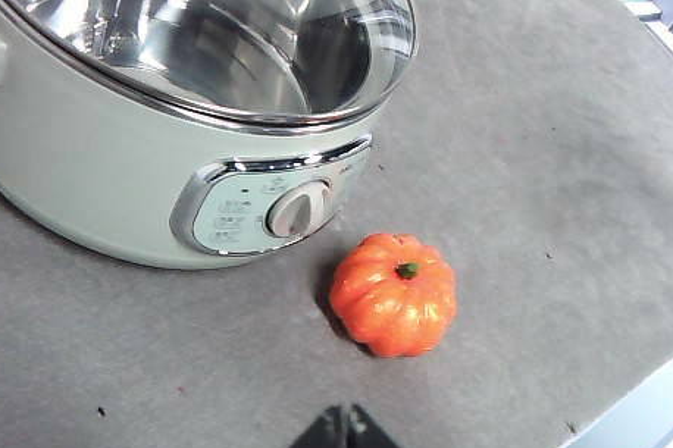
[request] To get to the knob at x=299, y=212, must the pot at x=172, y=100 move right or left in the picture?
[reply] right
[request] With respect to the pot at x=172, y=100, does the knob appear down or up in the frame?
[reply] down
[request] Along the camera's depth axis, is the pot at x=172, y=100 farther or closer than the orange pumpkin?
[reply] closer
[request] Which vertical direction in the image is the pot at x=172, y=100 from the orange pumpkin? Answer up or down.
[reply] up
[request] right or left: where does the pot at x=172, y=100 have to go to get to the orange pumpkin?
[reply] right
